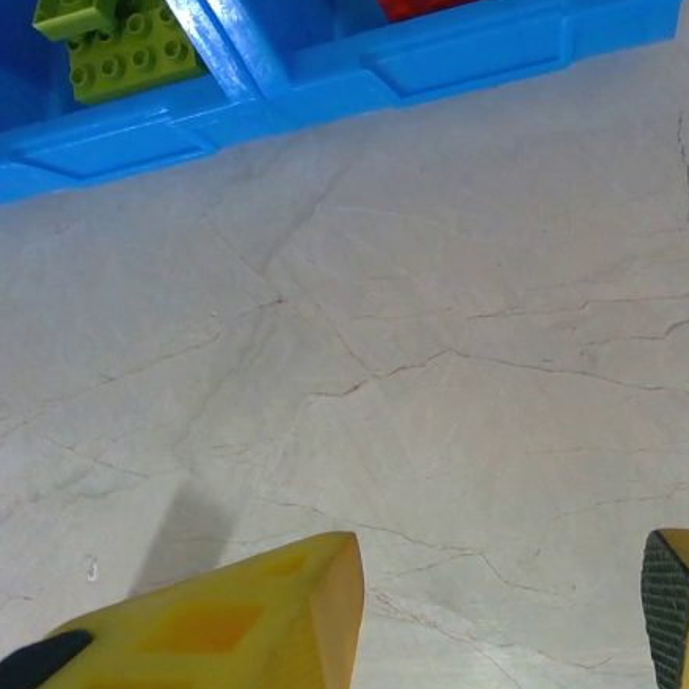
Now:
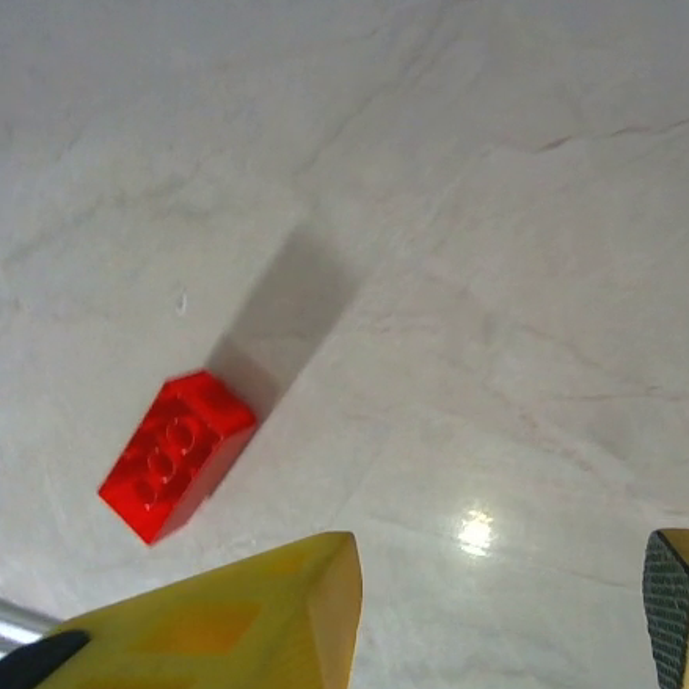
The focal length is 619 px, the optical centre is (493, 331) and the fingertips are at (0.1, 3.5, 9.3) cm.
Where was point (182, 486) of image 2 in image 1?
out of view
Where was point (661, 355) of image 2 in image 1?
[463, 522]
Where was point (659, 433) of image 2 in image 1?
[479, 583]
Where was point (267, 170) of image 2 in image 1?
[152, 448]
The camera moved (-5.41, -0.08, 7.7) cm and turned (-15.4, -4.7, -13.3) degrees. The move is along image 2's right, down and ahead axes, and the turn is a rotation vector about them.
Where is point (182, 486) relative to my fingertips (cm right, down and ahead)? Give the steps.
Match in image 1: out of view, so can't triangulate
Estimated depth ≈ 23.8 cm
Right of the camera = (x − centre x) × depth / focal length = (182 − 493) × 23.8 / 619 = -12.0 cm
Down from the camera = (y − centre y) × depth / focal length = (486 − 331) × 23.8 / 619 = 6.0 cm
From the fingertips = (right, down, depth) − fingertips = (-12.0, 6.0, 23.8) − (0.1, 3.5, 9.3) = (-12.1, 2.5, 14.5) cm
Between the fingers? no
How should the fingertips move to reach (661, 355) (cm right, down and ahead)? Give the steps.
Match in image 1: (463, 522)
Lens distortion: small
With the camera's turn undone = (463, 522) rotated by (15.4, 4.7, 13.3) degrees = (491, 345)
Parallax in x = 491 − 661 = -170 px
Pixels from centre = 491 − 493 = -2 px
Depth = (focal length × move right − pixels from centre × move ahead) / parallax = (619 × (-5.41) − (-2) × 7.7) / (-170) = (-3348.79 − (-15.4)) / (-170) = -3333.39 / (-170) = 19.6 cm
Right of the camera = (x − centre x) × depth / focal length = (661 − 493) × 19.6 / 619 = 5.3 cm
Down from the camera = (y − centre y) × depth / focal length = (355 − 331) × 19.6 / 619 = 0.8 cm
From the fingertips = (right, down, depth) − fingertips = (5.3, 0.8, 19.6) − (0.1, 3.5, 9.3) = (5.2, -2.7, 10.3) cm
Between the fingers? no
